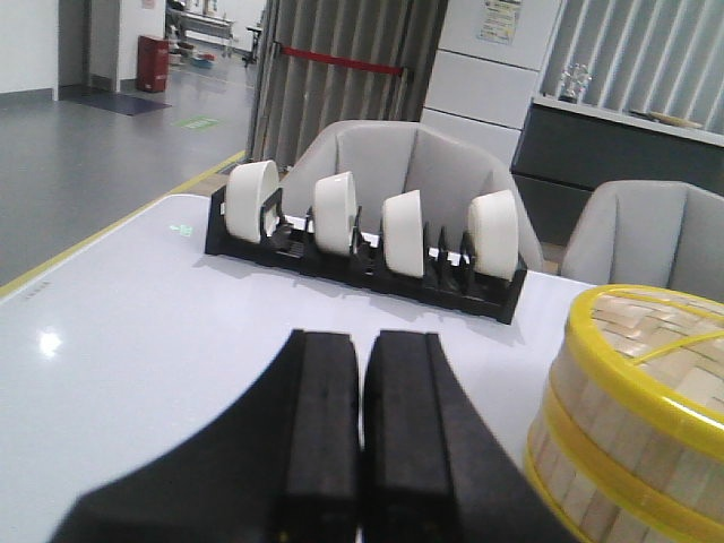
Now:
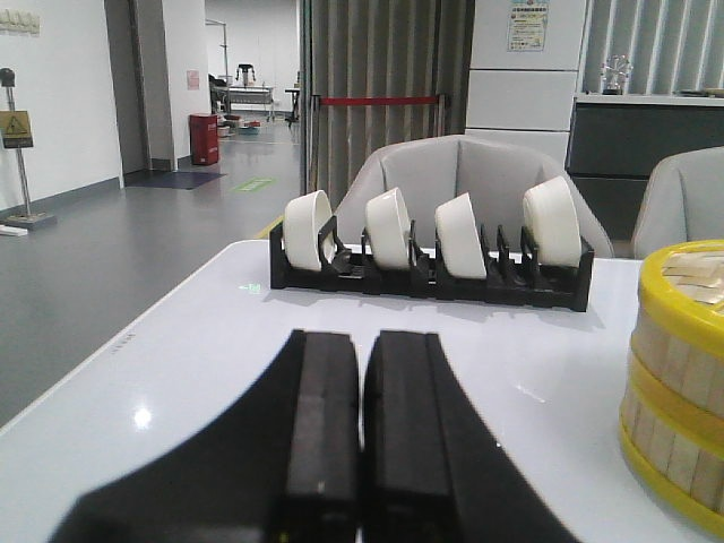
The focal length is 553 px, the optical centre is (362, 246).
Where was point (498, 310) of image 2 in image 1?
[428, 311]
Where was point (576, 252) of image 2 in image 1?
[511, 267]
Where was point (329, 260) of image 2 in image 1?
[269, 233]
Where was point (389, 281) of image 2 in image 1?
[327, 265]
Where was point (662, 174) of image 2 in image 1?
[600, 197]
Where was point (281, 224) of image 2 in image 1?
[224, 187]
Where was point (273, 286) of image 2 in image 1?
[206, 252]
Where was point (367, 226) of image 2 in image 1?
[313, 206]
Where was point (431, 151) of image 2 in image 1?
[388, 134]
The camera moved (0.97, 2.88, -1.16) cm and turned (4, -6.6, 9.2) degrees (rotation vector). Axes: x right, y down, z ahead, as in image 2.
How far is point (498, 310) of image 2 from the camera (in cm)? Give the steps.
Same point in image 1: (428, 311)
Lens distortion: small
Corrected for the turn = (428, 311) rotated by (-4, 6.6, -9.2) degrees = (508, 335)
Shift in y = 335 − 310 = 25 px
Pixels from centre = 335 − 246 = 89 px
Depth = (focal length × move down − pixels from centre × move ahead) / shift = (553 × 2.88 − 89 × (-1.16)) / 25 = (1592.64 − (-103.24)) / 25 = 1695.88 / 25 = 67.8 cm
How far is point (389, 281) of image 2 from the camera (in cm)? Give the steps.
Same point in image 1: (327, 265)
Lens distortion: small
Corrected for the turn = (327, 265) rotated by (-4, 6.6, -9.2) degrees = (397, 304)
Shift in y = 304 − 281 = 23 px
Pixels from centre = 304 − 246 = 58 px
Depth = (focal length × move down − pixels from centre × move ahead) / shift = (553 × 2.88 − 58 × (-1.16)) / 23 = (1592.64 − (-67.28)) / 23 = 1659.92 / 23 = 72.2 cm
